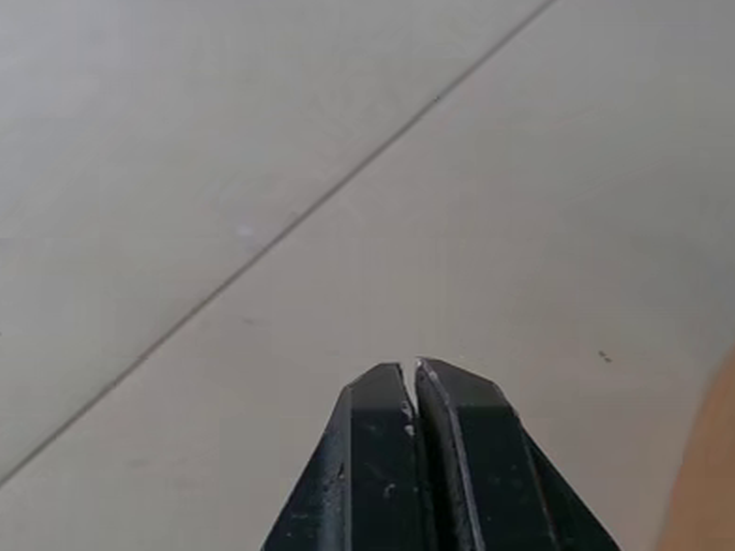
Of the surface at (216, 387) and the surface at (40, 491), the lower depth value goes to the surface at (40, 491).
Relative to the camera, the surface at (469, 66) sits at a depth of 29 cm.
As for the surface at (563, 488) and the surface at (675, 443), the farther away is the surface at (675, 443).
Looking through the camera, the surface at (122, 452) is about 16 cm away.
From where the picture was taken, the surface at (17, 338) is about 18 cm away.
